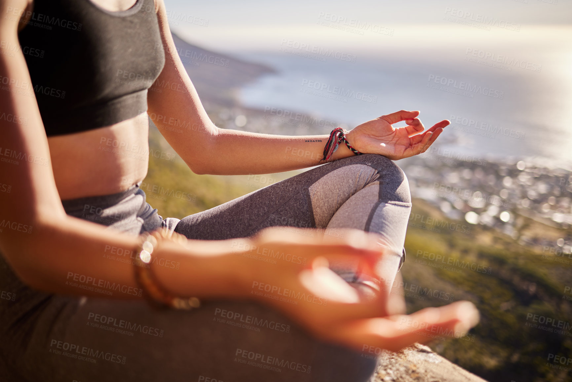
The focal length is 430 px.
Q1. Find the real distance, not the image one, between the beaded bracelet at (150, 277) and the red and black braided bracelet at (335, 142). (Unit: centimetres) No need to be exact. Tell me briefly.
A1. Around 43 cm.

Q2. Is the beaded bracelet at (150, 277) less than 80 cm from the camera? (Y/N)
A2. Y

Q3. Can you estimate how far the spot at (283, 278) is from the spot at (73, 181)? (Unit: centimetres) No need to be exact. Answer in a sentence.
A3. My estimate is 31 cm.

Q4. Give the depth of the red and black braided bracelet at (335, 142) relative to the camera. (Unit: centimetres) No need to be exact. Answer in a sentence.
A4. I'd estimate 70 cm.

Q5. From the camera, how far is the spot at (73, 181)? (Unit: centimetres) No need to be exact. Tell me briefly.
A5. 50 cm or so.

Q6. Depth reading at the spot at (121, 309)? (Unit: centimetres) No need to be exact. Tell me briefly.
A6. 37 cm or so.

